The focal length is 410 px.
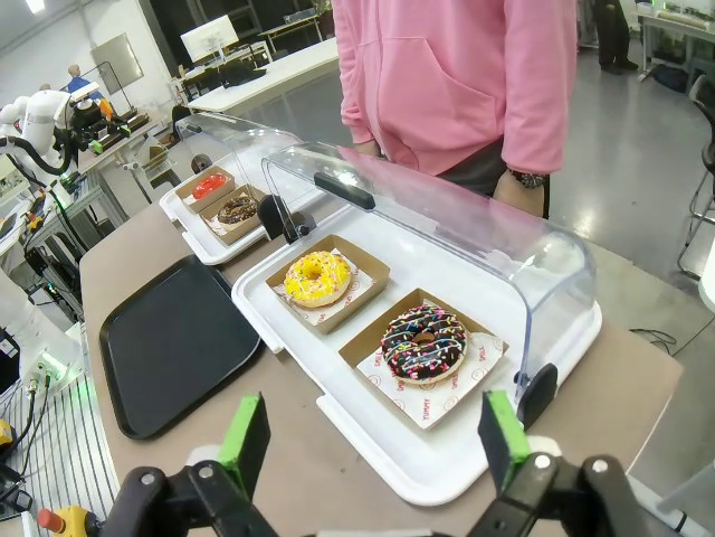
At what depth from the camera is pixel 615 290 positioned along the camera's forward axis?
4.423 ft

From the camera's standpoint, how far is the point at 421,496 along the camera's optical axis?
0.33 metres

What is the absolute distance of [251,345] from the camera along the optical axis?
1.847 feet

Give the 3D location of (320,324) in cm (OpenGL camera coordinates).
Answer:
(-3.9, -5.5, -50.6)

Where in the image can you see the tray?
[170,340]

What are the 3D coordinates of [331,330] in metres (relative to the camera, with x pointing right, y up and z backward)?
(-0.026, -0.063, -0.518)

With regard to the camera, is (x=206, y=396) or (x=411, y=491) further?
(x=206, y=396)

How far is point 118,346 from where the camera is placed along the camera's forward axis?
68.0cm

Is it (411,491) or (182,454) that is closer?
(411,491)

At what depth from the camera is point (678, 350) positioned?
105.5 cm

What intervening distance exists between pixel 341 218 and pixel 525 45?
0.40 meters

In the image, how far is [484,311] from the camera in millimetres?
453

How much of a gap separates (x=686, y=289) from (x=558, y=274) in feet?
4.87

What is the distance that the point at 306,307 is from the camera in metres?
0.54

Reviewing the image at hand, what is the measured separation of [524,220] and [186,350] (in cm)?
52.9

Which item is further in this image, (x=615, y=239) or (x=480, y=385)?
(x=615, y=239)

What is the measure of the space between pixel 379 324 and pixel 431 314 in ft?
0.22

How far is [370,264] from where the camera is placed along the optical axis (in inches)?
21.63
